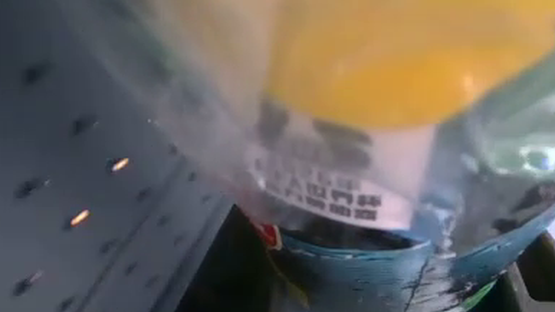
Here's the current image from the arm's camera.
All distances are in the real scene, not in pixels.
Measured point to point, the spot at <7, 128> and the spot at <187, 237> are 5 inches apart.
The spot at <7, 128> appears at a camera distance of 5 inches.
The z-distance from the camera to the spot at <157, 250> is 8 inches.
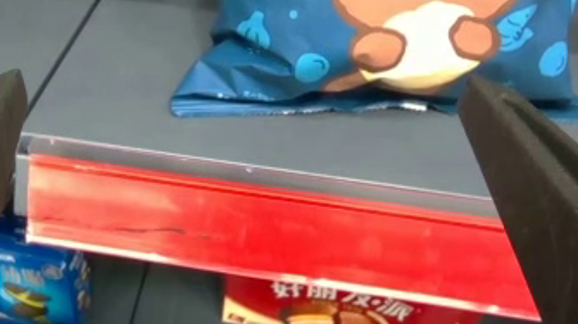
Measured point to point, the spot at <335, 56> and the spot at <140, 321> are 17 inches apart.
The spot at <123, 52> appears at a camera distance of 11 inches.
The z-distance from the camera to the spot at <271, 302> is 22 inches.
